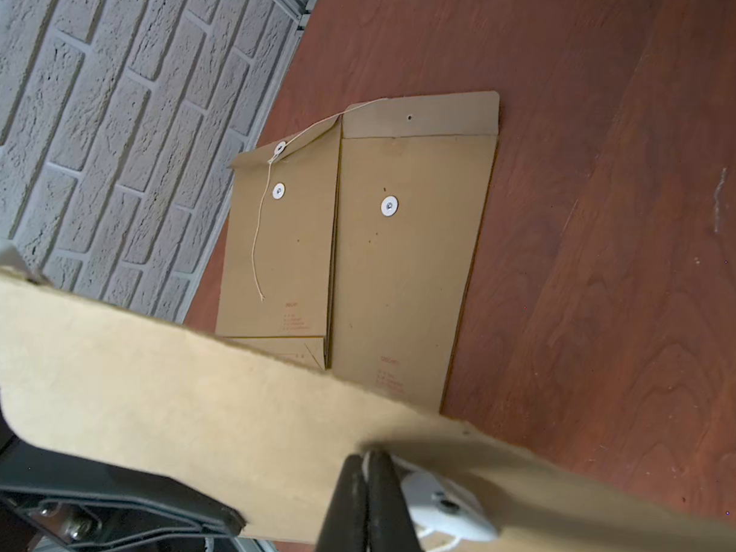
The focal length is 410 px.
lens-to-spot at (390, 167) distance ... 20.1 inches
depth of the spot at (376, 453) ... 3.7 inches
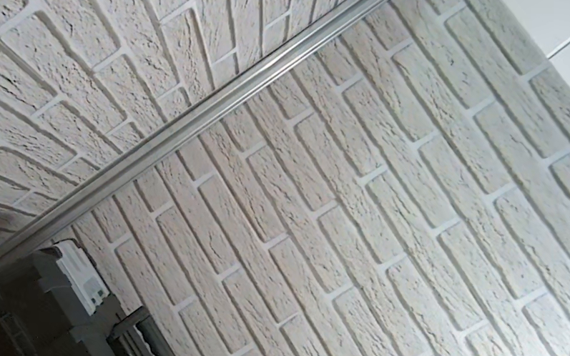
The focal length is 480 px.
lens-to-spot at (319, 146) distance ... 33.6 inches
depth of the spot at (74, 253) ... 24.8 inches
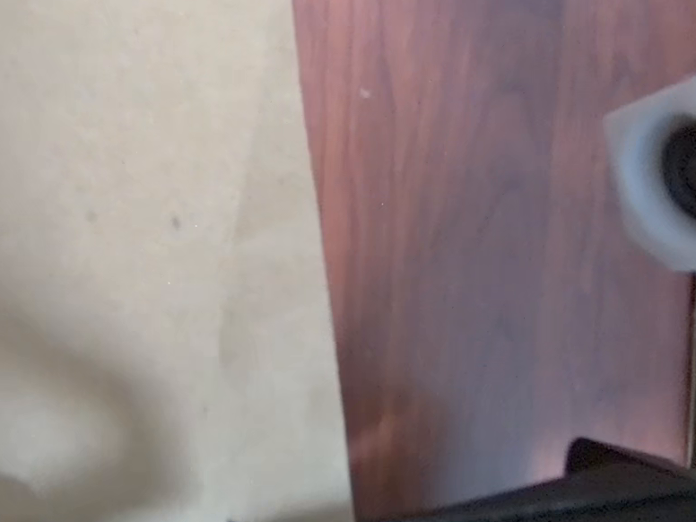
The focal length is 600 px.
lens-to-spot at (16, 316) distance ... 3.3 inches
depth of the spot at (602, 215) ... 8.6 inches
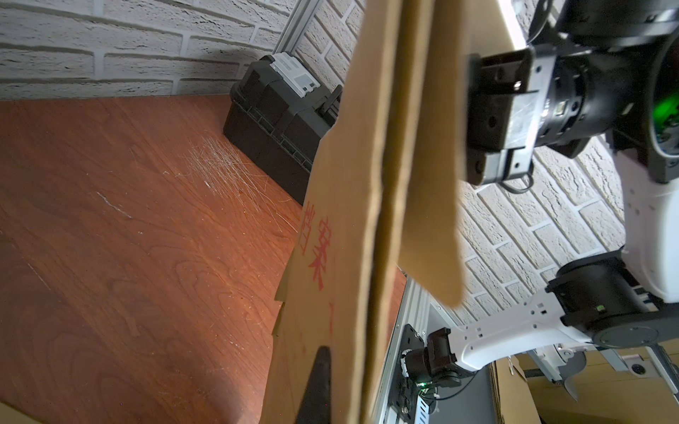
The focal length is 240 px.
lens-to-spot at (606, 320) distance ... 11.8 inches
depth of the spot at (533, 214) ... 23.2 inches
